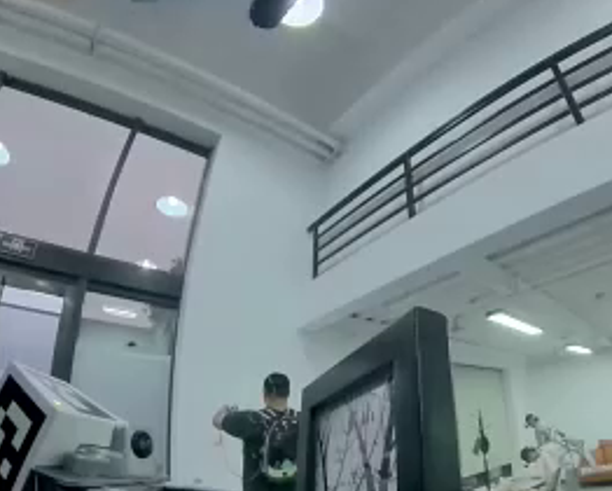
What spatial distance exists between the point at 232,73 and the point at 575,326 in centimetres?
591.5

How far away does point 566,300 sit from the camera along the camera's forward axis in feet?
11.417

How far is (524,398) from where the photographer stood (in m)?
5.680

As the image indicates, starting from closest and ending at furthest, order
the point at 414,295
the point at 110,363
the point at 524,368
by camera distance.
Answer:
the point at 110,363
the point at 414,295
the point at 524,368

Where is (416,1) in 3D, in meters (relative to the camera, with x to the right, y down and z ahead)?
(0.959, -2.587, 3.328)

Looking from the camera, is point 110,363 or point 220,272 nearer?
point 110,363

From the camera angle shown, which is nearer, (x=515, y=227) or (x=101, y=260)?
(x=515, y=227)

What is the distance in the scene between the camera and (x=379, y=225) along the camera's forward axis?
3.440 metres

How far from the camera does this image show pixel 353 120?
184.01 inches

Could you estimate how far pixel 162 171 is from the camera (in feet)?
13.982

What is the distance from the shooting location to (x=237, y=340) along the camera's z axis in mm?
3650

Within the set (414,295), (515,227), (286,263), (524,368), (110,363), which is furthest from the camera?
(524,368)

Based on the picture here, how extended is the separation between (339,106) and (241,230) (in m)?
1.995

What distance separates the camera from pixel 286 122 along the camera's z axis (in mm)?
4760

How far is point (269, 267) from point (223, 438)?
1881 mm

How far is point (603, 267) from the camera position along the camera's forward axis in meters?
2.743

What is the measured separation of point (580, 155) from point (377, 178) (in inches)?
84.76

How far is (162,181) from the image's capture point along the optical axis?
420.9 centimetres

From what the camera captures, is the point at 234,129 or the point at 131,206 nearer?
the point at 131,206

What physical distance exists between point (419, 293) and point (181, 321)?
245.7 cm

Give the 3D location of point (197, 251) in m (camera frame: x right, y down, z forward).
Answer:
(-1.133, 0.044, 3.856)

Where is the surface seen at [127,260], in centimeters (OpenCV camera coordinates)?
(-181.0, 10.4, 366.3)

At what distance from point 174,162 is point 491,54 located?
363.8 cm
